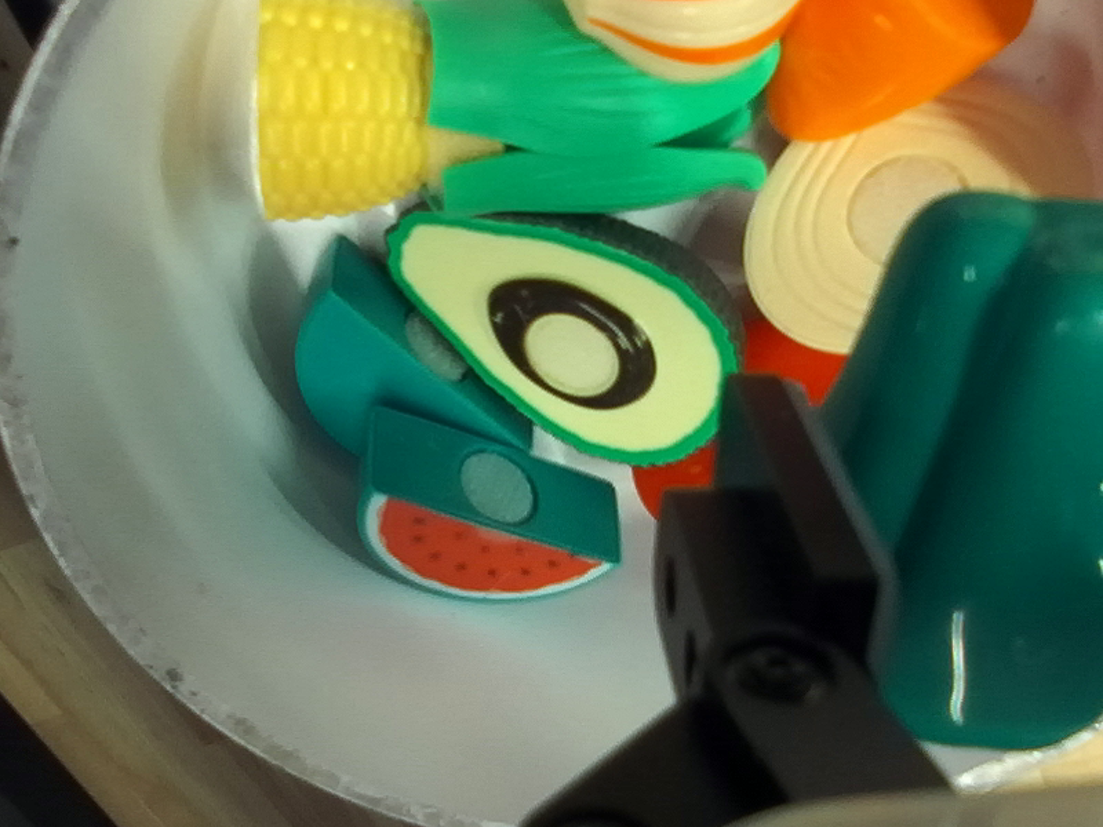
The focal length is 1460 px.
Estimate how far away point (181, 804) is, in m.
0.504
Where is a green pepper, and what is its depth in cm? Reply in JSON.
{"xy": [1044, 491], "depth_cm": 14.1}
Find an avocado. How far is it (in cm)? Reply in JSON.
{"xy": [430, 261], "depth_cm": 24.8}
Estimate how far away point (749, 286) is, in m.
0.250
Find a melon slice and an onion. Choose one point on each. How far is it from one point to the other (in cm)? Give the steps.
Melon slice: at (472, 556), depth ~ 27.6 cm
Onion: at (819, 236), depth ~ 24.0 cm
Difference in the image plane ~ 7.8 cm
Depth difference = 27.6 - 24.0 = 3.6 cm
Distance = sqrt(difference in the image plane**2 + depth difference**2) = sqrt(7.8**2 + 3.6**2) = 8.6 cm
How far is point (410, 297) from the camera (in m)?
0.263
